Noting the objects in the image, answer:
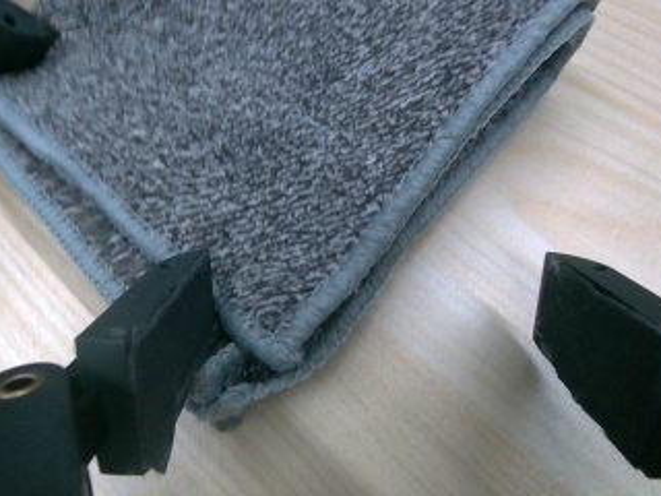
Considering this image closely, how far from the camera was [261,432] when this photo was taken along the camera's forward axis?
100 millimetres

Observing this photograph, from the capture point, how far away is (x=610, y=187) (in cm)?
12.8

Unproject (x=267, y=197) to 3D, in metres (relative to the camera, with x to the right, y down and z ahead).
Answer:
(-0.014, -0.011, 0.098)

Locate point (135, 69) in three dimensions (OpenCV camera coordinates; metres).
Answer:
(-0.052, -0.047, 0.119)

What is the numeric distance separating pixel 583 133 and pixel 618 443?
0.327ft

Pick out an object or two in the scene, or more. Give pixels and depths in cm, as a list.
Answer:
- towel (273, 135): 10.4 cm

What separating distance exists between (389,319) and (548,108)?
0.285 feet

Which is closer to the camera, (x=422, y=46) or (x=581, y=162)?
(x=422, y=46)

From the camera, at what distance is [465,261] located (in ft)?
0.387

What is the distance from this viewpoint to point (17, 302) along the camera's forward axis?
0.374ft

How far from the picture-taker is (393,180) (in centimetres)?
9.4

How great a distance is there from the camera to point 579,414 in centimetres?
10.2

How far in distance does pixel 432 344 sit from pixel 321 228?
0.041 meters

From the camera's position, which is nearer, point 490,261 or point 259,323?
point 259,323

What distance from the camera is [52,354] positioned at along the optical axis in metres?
0.109

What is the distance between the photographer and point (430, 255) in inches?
4.68

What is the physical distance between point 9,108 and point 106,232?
54 mm
